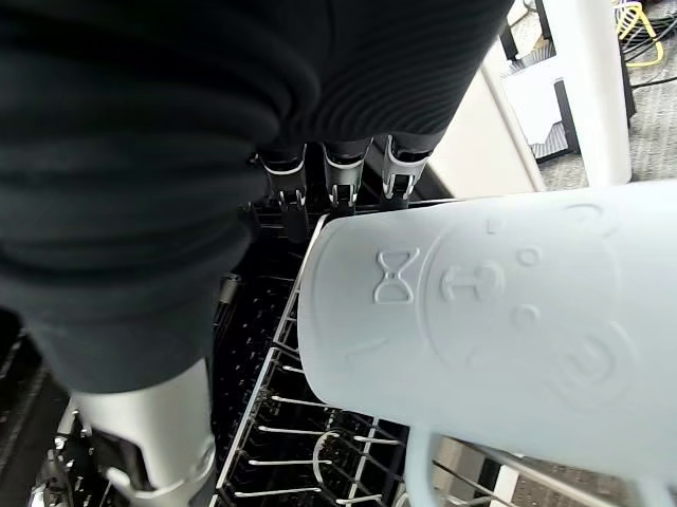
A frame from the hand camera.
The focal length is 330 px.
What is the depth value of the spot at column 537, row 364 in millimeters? The estimated depth of the spot at column 537, row 364 from the camera is 70 millimeters.
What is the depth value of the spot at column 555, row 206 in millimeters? Looking through the camera, the spot at column 555, row 206 is about 77 millimeters away.
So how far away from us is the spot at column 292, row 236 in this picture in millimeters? The z-distance from the camera to the spot at column 292, row 236 is 175 millimeters.
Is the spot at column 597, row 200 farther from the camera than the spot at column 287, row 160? No.
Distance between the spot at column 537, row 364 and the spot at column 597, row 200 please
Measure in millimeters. Going straight from the spot at column 537, row 364 to the spot at column 597, row 200 covers 40 millimeters.
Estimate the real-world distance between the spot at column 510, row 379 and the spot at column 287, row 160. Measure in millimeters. The 3D distance between the spot at column 510, row 379 and the spot at column 287, row 160 comes to 101 millimeters.
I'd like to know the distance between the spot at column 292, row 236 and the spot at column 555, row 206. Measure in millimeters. The estimated distance from the spot at column 555, row 206 to the spot at column 292, row 236 is 121 millimeters.
